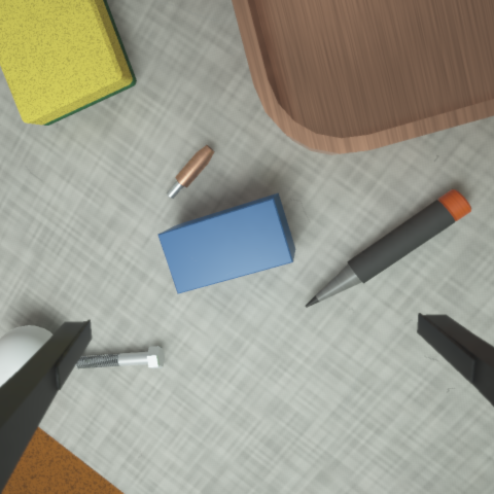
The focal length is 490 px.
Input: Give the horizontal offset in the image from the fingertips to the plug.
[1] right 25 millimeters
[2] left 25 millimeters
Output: 2
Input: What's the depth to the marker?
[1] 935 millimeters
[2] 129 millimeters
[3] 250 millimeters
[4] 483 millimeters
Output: 3
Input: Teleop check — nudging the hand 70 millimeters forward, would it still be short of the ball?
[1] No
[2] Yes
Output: 2
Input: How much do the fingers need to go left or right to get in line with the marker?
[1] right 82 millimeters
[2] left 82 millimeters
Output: 1
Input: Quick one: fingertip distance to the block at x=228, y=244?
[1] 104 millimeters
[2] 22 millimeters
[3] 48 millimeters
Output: 1
